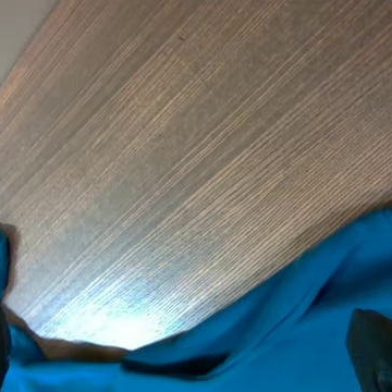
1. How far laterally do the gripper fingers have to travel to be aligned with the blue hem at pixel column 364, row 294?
11.0 centimetres to the right
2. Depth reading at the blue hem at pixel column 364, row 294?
21.8 centimetres
